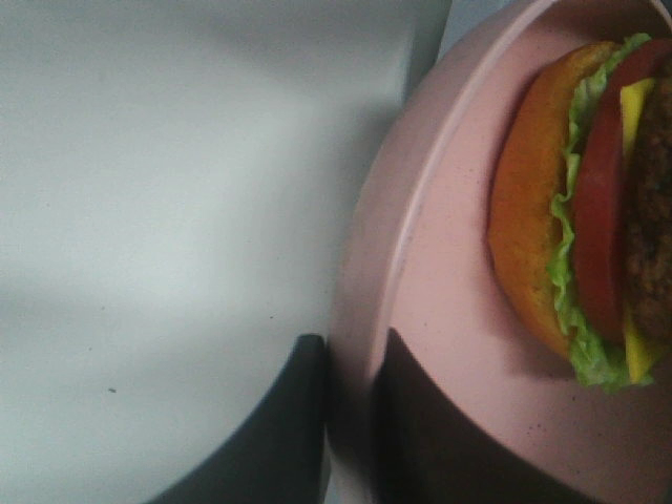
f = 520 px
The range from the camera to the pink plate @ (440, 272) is 13.7 centimeters.
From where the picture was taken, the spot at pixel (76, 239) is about 16.1 centimeters away.
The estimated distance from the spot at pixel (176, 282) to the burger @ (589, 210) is 12.9 centimeters.
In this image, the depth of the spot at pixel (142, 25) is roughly 16.6 centimeters.
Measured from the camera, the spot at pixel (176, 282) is 18.1 centimeters away.
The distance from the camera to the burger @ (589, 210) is 12.9 centimeters.
